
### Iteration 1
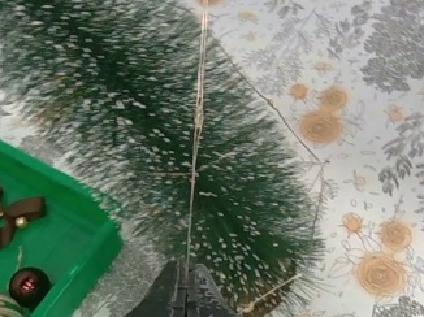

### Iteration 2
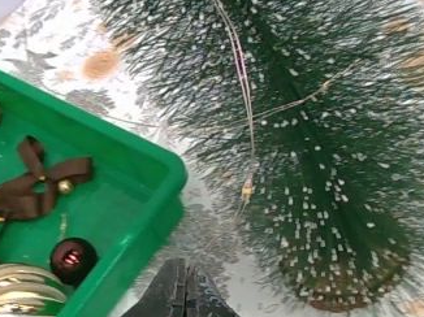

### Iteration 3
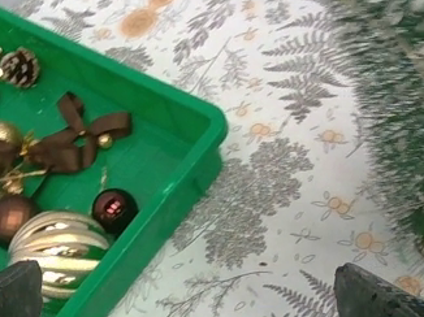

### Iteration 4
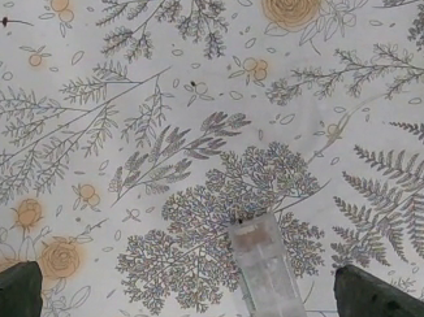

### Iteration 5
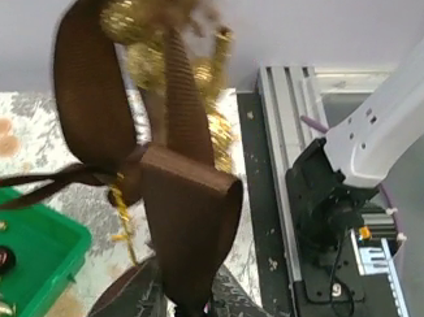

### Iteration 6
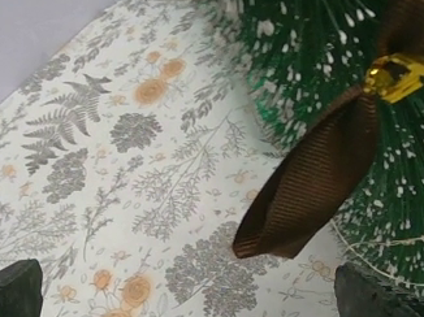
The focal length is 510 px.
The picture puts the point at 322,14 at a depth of 0.107 m.
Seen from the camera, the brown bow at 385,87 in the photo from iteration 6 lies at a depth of 0.111 m.
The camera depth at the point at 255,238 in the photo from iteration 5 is 0.660 m.
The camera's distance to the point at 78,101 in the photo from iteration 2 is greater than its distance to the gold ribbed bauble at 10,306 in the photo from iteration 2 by 0.198 m.
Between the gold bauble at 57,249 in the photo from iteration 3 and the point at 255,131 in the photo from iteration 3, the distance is 0.191 m.
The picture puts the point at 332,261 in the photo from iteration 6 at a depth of 0.427 m.
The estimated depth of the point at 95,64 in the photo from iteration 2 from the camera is 0.543 m.
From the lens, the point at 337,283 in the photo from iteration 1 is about 0.438 m away.
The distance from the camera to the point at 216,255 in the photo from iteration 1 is 0.311 m.
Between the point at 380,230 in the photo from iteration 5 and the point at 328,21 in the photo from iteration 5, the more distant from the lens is the point at 328,21 in the photo from iteration 5.
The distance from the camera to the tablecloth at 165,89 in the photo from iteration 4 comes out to 0.354 m.
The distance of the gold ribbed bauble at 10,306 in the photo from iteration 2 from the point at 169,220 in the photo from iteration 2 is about 0.130 m.
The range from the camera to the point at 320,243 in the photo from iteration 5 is 0.626 m.
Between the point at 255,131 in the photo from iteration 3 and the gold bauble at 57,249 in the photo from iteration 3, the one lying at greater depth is the point at 255,131 in the photo from iteration 3.
